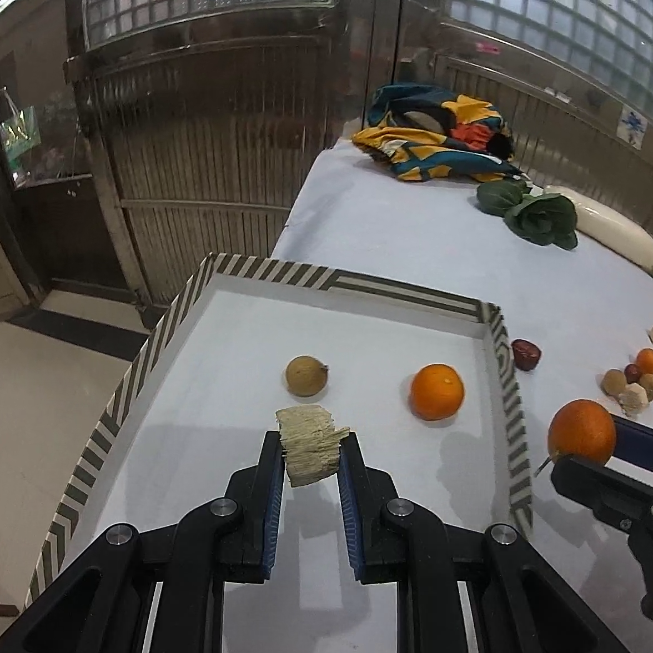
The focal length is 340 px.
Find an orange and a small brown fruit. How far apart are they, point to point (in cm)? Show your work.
Orange: at (437, 387), depth ≈ 18.5 cm
Small brown fruit: at (305, 374), depth ≈ 19.6 cm
Gap in the image plane ≈ 7.6 cm
Depth gap = 19.6 - 18.5 = 1.1 cm
Distance = sqrt(gap in the image plane^2 + depth gap^2) = sqrt(7.6^2 + 1.1^2) = 7.7 cm
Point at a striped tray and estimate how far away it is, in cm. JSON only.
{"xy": [412, 306], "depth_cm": 24.1}
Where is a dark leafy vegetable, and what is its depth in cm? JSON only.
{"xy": [545, 219], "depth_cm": 36.9}
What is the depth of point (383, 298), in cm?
24.2
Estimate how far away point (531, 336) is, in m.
0.255
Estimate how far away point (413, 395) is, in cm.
19.7
